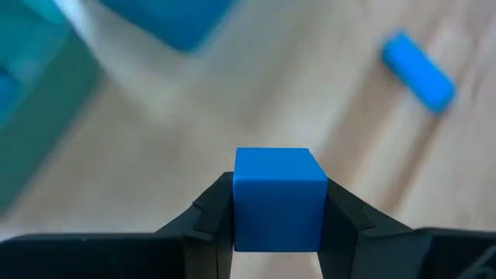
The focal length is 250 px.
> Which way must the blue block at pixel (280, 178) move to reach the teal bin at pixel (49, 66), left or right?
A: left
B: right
A
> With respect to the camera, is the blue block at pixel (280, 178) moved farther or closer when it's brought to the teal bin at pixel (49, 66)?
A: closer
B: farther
B
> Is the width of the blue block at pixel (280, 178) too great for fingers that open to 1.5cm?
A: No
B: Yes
B
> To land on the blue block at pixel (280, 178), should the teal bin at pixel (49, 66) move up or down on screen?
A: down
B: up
A
